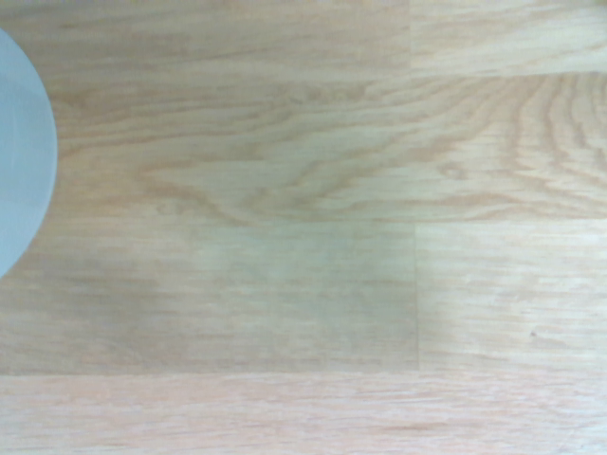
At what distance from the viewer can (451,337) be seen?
0.684 ft

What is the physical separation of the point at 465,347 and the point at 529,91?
9.6 cm

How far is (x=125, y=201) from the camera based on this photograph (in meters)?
0.214

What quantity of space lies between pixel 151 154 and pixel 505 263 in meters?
0.136

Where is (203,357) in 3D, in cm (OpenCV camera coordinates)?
(-3.7, 5.0, 21.1)

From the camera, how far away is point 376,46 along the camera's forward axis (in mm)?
213

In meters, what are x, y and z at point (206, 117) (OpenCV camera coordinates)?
(-0.037, -0.039, 0.214)

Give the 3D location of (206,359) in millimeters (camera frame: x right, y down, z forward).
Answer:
(-36, 50, 211)

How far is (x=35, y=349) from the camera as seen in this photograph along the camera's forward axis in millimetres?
213

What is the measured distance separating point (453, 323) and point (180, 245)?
10.4cm

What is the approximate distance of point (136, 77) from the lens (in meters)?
0.215

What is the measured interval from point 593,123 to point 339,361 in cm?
12.6

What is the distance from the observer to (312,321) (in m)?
0.210

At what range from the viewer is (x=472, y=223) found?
210 millimetres

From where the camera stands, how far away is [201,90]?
214 mm

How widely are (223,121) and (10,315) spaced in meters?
0.106

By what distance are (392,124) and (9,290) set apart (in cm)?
15.4

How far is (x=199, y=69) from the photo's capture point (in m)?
0.214
